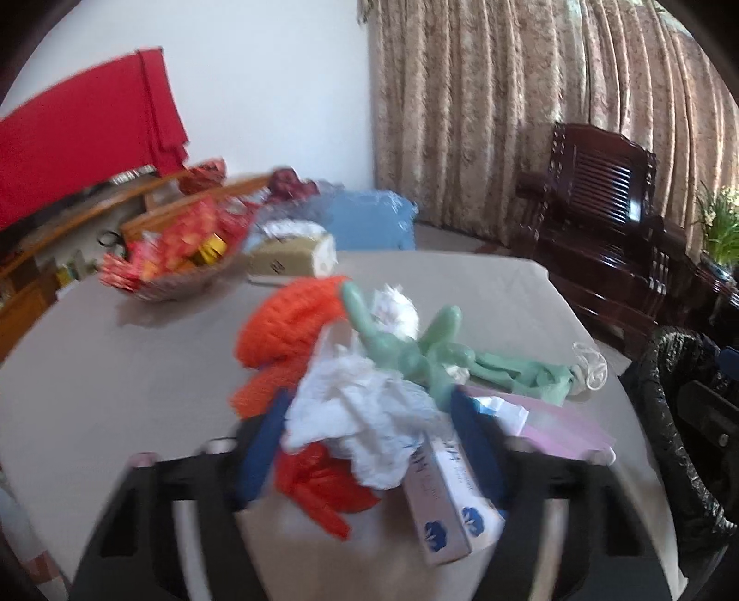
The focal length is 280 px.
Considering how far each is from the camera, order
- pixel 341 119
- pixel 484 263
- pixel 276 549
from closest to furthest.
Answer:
pixel 276 549 < pixel 484 263 < pixel 341 119

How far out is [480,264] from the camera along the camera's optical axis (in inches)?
17.45

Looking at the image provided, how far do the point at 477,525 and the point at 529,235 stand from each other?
122.2 centimetres

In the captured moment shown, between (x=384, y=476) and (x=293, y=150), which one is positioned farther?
(x=293, y=150)

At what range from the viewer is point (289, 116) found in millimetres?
1533

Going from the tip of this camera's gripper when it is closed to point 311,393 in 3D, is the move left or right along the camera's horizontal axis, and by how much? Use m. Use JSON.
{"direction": "left", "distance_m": 0.024}

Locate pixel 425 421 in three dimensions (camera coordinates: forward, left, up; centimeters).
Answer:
(12.3, -2.5, -4.9)

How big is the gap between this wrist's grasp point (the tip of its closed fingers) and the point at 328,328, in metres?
0.07

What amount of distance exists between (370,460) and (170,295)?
1.286 ft

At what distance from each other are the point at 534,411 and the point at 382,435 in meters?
0.15

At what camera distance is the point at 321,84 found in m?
1.58

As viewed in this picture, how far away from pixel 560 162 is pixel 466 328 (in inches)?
62.90

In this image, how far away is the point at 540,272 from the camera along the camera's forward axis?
42.9 centimetres

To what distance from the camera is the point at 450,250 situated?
1.77 m

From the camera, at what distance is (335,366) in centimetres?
12.0

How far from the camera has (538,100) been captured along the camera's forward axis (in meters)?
1.17

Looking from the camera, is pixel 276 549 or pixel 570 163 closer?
pixel 276 549

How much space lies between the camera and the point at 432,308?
0.35 meters

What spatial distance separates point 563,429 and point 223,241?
52.0 centimetres

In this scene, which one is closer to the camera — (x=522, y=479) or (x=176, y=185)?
(x=522, y=479)

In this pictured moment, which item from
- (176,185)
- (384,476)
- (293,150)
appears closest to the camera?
(384,476)

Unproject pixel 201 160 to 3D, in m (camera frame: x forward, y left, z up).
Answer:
(1.228, 0.969, 0.881)

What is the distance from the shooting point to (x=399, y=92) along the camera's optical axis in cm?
179.5

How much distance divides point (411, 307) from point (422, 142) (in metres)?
2.08

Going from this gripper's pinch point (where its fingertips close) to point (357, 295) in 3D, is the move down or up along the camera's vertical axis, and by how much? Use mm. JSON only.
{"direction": "up", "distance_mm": 47}

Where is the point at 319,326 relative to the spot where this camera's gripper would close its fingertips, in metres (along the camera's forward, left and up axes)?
(0.070, 0.036, 0.026)

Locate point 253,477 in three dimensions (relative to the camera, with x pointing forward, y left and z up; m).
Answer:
(0.071, 0.035, -0.049)
